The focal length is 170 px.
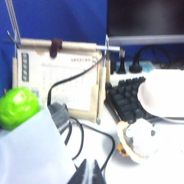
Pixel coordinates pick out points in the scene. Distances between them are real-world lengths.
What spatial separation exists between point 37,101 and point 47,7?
11.37 inches

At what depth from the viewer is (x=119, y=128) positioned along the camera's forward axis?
11.41 inches

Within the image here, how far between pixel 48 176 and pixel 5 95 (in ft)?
0.570

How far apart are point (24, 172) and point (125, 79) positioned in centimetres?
32.4

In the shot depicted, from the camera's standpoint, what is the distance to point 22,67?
1.255 feet

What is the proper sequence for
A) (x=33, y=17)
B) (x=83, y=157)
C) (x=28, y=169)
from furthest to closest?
(x=33, y=17) → (x=83, y=157) → (x=28, y=169)

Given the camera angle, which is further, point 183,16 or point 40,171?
point 183,16

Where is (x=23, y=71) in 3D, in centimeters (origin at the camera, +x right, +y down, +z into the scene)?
(-14.5, -4.4, 38.4)

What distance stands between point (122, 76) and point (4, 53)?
0.296m

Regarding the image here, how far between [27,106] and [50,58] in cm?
10.7

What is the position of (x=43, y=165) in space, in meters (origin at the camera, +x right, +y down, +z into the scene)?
(-0.065, 0.099, 0.243)

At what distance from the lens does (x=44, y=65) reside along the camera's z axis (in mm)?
370

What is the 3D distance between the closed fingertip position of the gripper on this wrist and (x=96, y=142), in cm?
24.6

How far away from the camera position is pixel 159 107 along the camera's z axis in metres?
0.338

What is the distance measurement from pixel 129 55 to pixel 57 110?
0.322 m

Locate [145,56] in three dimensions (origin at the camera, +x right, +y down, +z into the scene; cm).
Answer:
(17.9, -11.9, 57.2)

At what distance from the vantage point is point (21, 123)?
0.321 meters

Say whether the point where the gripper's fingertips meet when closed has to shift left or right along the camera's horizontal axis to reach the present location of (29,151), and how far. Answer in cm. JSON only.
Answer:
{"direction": "left", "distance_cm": 8.8}

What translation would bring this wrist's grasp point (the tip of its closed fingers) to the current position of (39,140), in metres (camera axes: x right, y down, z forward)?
(-0.080, 0.036, 0.181)

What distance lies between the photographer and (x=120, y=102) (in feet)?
1.230

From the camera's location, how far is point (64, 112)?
0.338m

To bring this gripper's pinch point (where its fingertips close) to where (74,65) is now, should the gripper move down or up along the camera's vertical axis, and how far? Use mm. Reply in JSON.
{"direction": "up", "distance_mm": 91}

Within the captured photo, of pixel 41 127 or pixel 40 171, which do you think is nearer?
pixel 40 171

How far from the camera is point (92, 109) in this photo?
367 mm

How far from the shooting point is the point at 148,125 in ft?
0.917

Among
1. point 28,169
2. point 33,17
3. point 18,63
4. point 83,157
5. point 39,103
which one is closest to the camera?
point 28,169

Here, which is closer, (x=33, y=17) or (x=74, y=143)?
(x=74, y=143)
